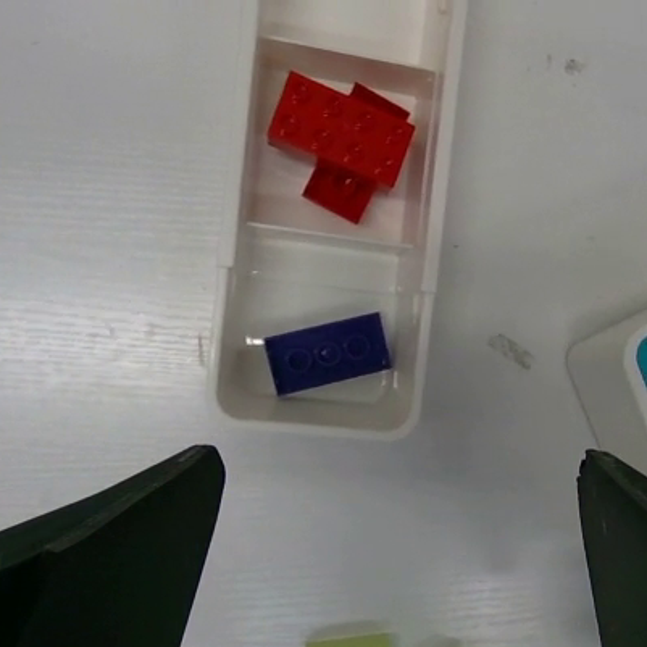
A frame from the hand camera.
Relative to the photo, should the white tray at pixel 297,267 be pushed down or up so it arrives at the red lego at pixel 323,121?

up

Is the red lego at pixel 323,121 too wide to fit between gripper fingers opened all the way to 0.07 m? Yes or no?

no

